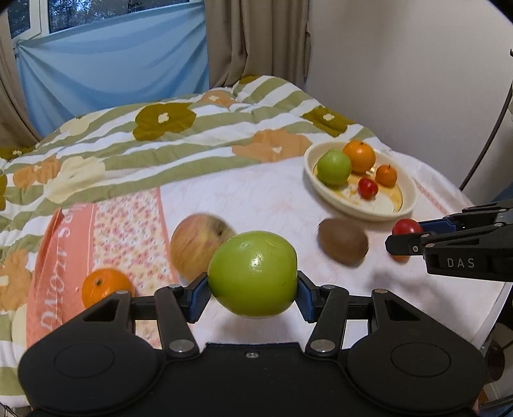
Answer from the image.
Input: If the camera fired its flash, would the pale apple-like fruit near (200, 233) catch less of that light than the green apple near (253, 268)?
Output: Yes
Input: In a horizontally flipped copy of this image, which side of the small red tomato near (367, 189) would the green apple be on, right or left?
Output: Right
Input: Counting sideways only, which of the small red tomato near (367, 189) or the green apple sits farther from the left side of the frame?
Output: The small red tomato
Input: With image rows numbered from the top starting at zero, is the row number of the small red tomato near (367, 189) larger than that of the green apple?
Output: No
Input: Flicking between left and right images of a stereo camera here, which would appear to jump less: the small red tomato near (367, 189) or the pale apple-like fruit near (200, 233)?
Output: The small red tomato
